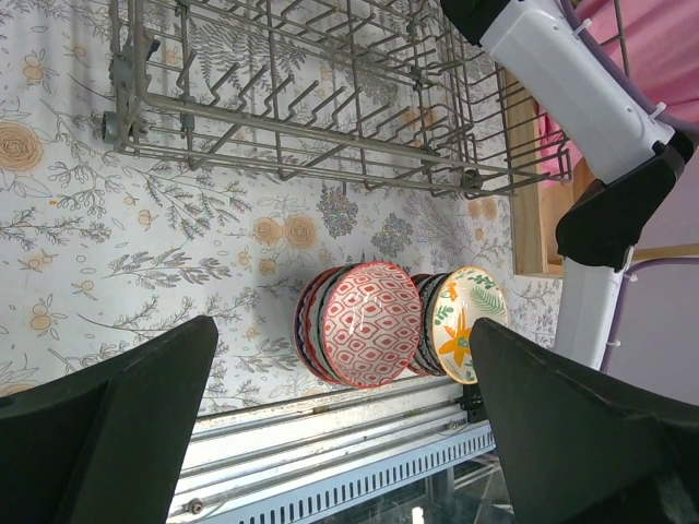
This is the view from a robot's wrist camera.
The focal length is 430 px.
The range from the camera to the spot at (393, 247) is 56.0 cm.
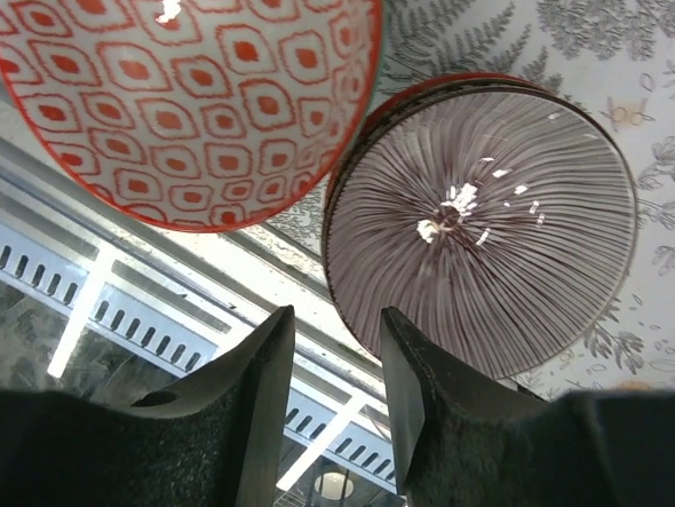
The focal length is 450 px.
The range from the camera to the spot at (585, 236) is 17.2 cm.
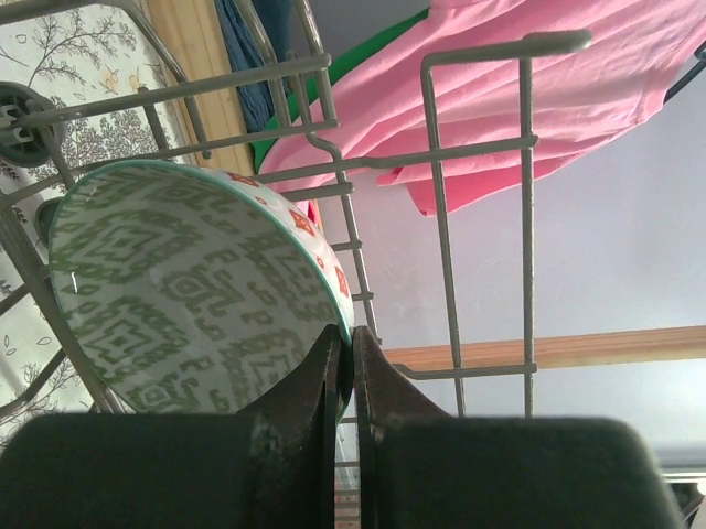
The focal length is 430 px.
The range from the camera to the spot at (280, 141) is 35.8 cm.
